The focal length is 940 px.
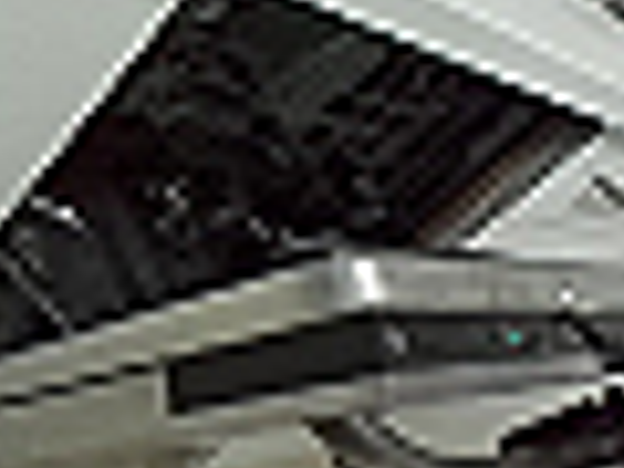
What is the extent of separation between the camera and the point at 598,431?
0.760m

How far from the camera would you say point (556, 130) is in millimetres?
1086

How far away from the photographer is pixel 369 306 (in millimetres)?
606

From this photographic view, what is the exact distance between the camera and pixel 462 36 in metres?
0.734

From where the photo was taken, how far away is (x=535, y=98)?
1.071 metres

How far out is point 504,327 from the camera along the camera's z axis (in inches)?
25.76

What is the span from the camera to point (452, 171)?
44.28 inches

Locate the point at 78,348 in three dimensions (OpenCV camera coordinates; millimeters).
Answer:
(-162, 80, 650)

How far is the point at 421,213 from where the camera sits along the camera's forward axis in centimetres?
114.9

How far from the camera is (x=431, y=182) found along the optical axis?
113.8 cm
